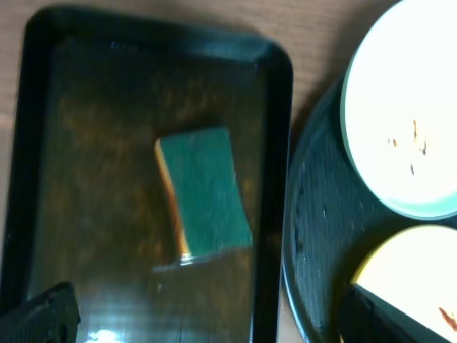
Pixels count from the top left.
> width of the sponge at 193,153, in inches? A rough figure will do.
approx. 2 in
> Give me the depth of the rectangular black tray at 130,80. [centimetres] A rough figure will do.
approx. 26 cm
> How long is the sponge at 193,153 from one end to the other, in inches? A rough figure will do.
approx. 3 in
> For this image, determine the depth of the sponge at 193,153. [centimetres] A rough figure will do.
approx. 24 cm
